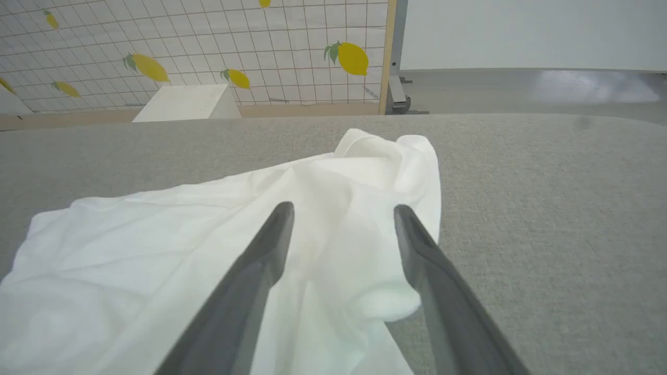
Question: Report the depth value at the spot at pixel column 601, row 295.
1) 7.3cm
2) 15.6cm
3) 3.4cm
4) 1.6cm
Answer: 2

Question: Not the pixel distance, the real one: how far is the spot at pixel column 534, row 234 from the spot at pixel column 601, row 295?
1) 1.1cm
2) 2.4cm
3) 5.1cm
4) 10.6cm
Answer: 3

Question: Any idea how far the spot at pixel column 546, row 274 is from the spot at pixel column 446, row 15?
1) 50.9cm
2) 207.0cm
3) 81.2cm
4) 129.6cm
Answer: 3

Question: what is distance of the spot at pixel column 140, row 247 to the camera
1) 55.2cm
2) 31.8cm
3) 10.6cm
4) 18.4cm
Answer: 4

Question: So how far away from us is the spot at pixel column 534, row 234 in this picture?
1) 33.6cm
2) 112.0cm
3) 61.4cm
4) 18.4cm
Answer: 4

